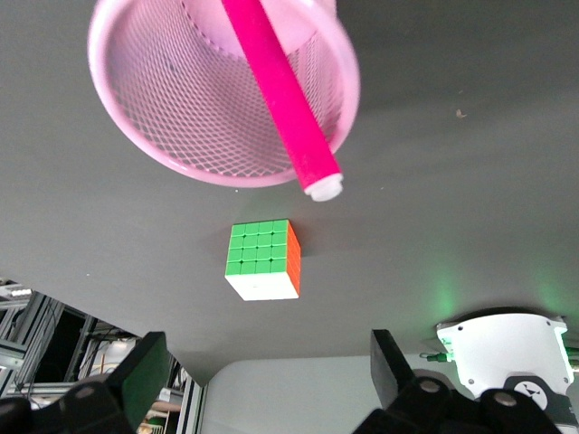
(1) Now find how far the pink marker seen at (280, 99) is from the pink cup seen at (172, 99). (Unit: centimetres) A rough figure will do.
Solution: 6 cm
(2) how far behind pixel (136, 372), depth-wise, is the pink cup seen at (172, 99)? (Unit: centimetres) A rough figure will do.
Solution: 4 cm
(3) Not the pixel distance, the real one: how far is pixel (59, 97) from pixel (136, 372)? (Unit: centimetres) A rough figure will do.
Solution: 21 cm
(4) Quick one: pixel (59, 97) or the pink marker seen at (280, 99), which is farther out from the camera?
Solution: pixel (59, 97)
